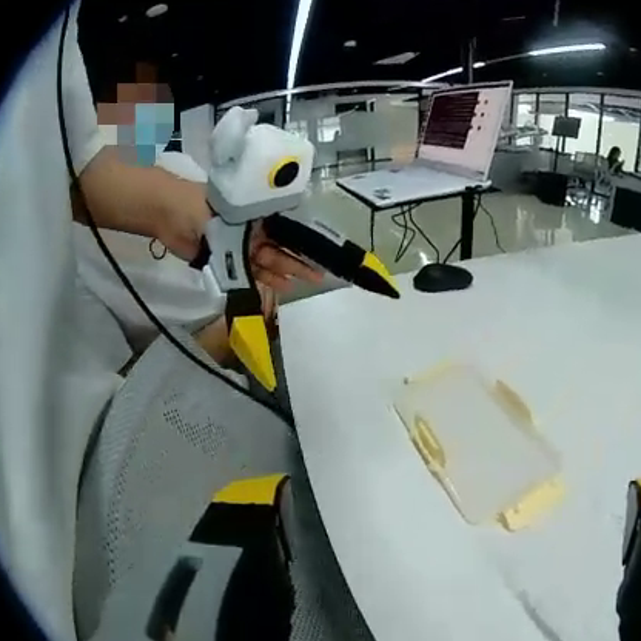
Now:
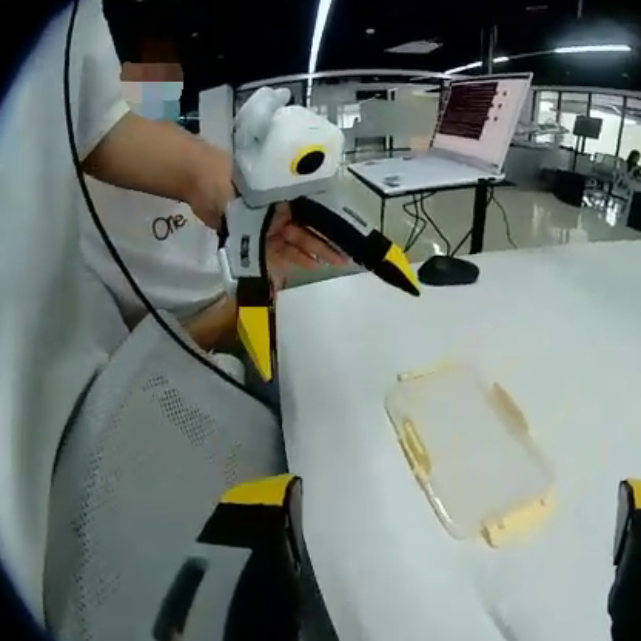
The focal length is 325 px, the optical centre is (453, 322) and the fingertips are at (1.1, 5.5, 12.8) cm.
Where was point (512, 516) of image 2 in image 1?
[525, 501]
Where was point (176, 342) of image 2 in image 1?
[192, 360]
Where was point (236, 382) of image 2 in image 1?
[252, 395]
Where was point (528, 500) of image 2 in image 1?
[538, 484]
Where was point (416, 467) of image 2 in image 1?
[431, 462]
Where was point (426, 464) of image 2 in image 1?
[440, 458]
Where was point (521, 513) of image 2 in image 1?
[533, 497]
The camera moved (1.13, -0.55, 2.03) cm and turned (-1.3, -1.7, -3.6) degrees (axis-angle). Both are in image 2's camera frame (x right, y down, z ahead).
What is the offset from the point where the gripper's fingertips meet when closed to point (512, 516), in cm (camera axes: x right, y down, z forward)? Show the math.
Match in image 1: (525, 501)
Lens distortion: too large to triangulate
Estimated depth: about 21.5 cm
Right of the camera: about 4.6 cm
Down from the camera: about 15.0 cm
From the fingertips = (right, down, depth) - fingertips = (4.6, 15.0, 21.5) - (1.1, 5.5, 12.8) = (3.5, 9.5, 8.7) cm
Would the fingertips close on that exact spot? no
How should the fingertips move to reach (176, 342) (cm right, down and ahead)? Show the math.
Match in image 1: (192, 360)
Lens distortion: too large to triangulate
Estimated depth: about 20.8 cm
Right of the camera: about -24.2 cm
Down from the camera: about 1.8 cm
From the fingertips = (right, down, depth) - fingertips = (-24.2, 1.8, 20.8) - (1.1, 5.5, 12.8) = (-25.3, -3.7, 8.0) cm
Would the fingertips close on that exact spot? no
